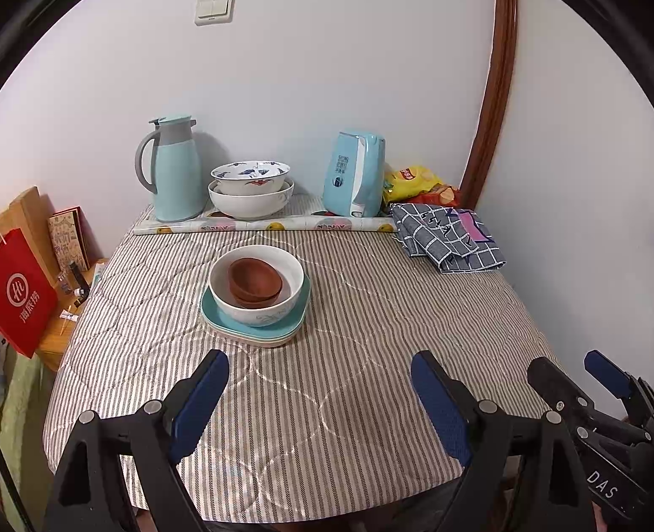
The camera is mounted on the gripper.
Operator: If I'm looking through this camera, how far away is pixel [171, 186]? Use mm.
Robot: About 476 millimetres.
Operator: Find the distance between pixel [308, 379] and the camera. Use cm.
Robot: About 29.6 centimetres.
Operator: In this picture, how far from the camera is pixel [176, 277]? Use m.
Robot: About 0.397 metres.
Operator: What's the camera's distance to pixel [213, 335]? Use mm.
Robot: About 324 millimetres.
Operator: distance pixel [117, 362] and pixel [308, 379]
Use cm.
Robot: About 26.9 centimetres.
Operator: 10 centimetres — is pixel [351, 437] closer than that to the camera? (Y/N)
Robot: N.
